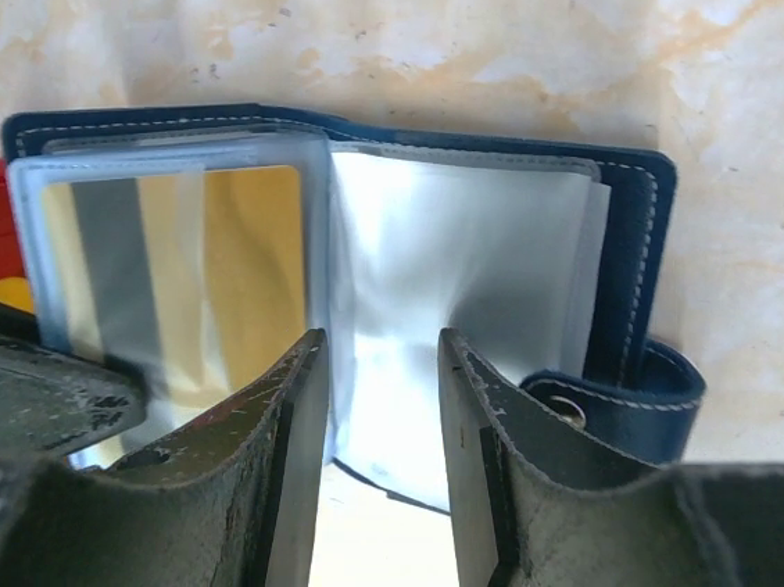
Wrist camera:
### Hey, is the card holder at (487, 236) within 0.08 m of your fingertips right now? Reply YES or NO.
YES

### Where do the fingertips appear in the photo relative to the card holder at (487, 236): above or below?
below

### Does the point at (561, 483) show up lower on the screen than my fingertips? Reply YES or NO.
YES

